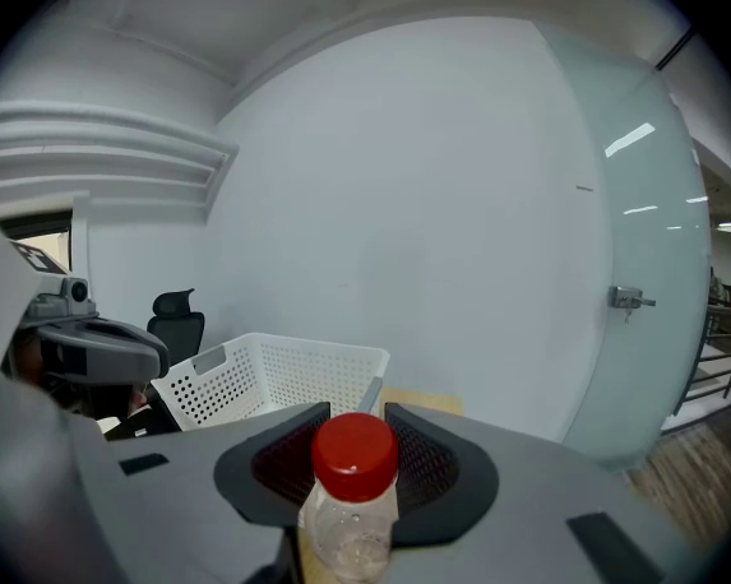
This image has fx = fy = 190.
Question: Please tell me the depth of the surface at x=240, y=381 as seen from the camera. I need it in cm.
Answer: Roughly 37.6 cm.

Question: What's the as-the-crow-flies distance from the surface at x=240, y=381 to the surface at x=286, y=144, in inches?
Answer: Roughly 46.1 in.

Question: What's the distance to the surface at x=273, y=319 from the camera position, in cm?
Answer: Roughly 111.0 cm.

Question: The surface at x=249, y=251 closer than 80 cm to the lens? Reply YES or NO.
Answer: NO.

